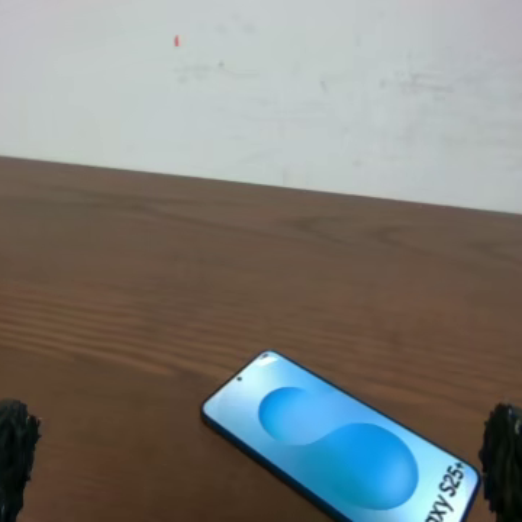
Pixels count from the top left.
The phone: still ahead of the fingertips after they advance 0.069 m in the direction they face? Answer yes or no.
yes
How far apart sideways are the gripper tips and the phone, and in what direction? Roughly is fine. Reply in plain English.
That's 0.05 m right.
